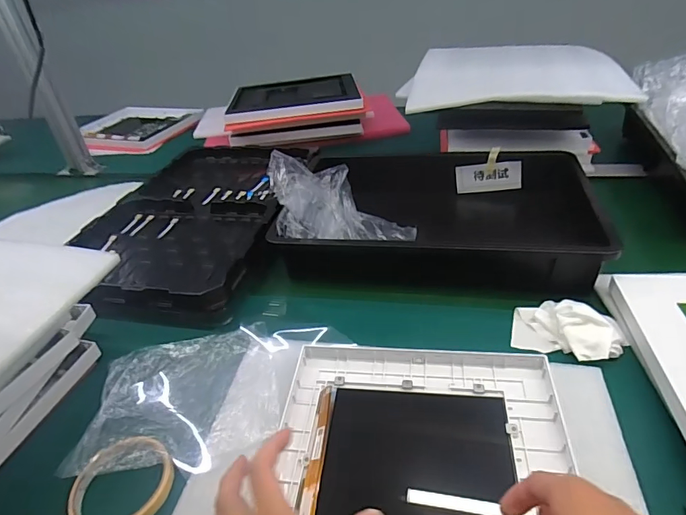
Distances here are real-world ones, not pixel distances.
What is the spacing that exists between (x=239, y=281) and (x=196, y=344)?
96 millimetres

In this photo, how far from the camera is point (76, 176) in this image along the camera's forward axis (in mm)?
1015

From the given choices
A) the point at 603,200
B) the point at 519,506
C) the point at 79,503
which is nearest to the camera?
the point at 519,506

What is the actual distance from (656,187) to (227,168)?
77.3cm

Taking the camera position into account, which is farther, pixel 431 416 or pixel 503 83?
pixel 431 416

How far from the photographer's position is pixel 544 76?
2.211 ft

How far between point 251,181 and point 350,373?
492 millimetres

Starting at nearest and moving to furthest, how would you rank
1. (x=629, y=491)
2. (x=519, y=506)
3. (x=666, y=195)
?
1. (x=519, y=506)
2. (x=629, y=491)
3. (x=666, y=195)

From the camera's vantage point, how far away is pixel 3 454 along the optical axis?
1.426 ft

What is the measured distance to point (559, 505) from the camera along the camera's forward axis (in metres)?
0.253

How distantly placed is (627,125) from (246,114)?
2.497 feet

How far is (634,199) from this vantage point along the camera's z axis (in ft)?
2.464

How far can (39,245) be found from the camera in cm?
85.4

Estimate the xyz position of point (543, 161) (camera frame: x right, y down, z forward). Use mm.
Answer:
(322, -154, 709)

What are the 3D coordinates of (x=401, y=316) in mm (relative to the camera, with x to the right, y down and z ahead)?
(86, 87, 650)

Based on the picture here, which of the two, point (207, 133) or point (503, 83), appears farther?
point (207, 133)

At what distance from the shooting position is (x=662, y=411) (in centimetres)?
40.9

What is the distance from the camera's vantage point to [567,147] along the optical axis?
71.6 centimetres

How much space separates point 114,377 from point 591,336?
523 mm

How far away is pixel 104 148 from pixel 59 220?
0.789ft

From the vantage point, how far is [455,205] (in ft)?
2.533

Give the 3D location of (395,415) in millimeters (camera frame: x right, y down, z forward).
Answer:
(108, 324, 907)
